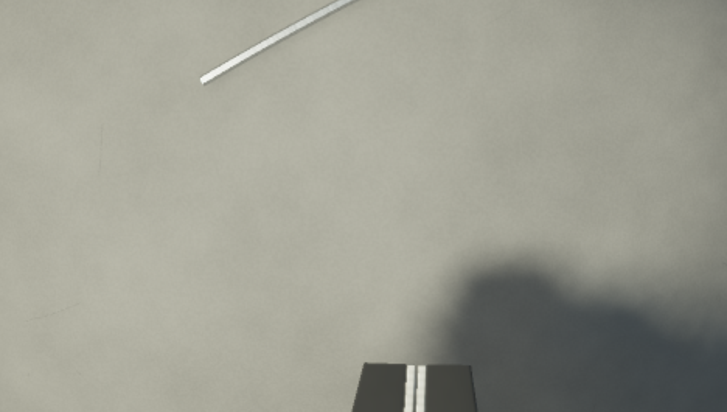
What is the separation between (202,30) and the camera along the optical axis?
14.6 cm

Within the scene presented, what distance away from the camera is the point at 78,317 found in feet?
0.527

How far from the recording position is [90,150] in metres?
0.151

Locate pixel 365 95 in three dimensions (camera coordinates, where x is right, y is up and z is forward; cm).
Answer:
(0.0, 2.9, 15.0)

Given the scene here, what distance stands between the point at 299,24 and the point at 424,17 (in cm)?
3.3

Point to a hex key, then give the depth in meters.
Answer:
(334, 5), 0.143 meters

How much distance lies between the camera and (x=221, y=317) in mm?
161

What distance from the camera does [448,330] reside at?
0.164 meters

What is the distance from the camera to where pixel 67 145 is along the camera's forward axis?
0.151 meters

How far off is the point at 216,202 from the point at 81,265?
0.047 metres

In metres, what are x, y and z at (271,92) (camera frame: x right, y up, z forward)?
(-0.024, 0.029, 0.150)

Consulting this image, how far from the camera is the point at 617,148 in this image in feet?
0.508

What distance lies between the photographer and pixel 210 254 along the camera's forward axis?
0.517 ft
